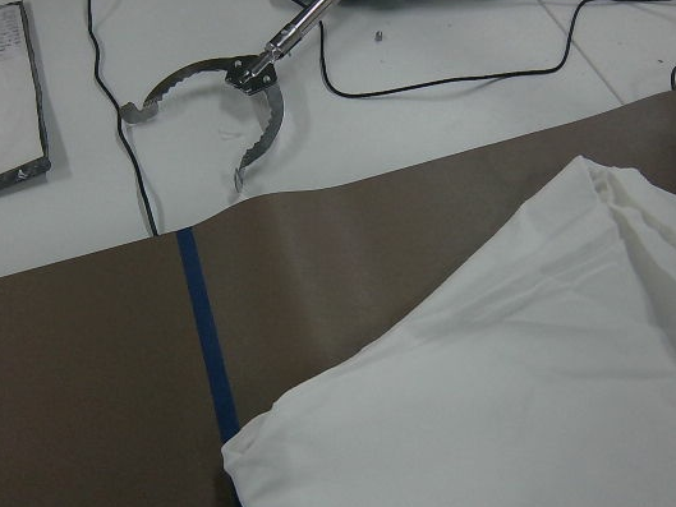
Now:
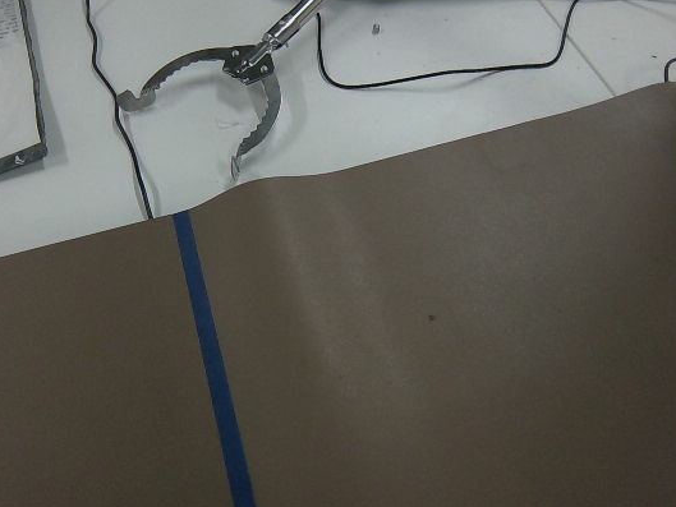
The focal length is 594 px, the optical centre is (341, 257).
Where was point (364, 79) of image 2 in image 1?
[368, 88]
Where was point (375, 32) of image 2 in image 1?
[377, 40]
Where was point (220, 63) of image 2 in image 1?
[222, 73]
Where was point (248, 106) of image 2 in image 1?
[251, 117]
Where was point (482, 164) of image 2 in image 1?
[488, 176]
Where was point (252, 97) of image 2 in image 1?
[255, 107]
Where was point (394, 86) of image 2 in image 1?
[397, 94]
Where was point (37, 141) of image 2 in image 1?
[40, 154]
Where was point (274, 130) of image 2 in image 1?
[277, 141]
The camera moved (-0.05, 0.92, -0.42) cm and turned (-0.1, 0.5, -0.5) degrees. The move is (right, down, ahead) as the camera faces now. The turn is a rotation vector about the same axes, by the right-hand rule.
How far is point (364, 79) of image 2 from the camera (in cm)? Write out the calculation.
Match in image 1: (368, 88)
Lens distortion: small
Corrected for the turn = (368, 88) rotated by (0.1, -0.5, 0.5) degrees = (364, 87)
Parallax in y = 87 − 79 = 8 px, too small to triangulate
Estimated depth ≈ 58.3 cm
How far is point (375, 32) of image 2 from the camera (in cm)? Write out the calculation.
Match in image 1: (377, 40)
Lens distortion: small
Corrected for the turn = (377, 40) rotated by (0.1, -0.5, 0.5) degrees = (374, 39)
Parallax in y = 39 − 32 = 7 px, too small to triangulate
Estimated depth ≈ 61.9 cm
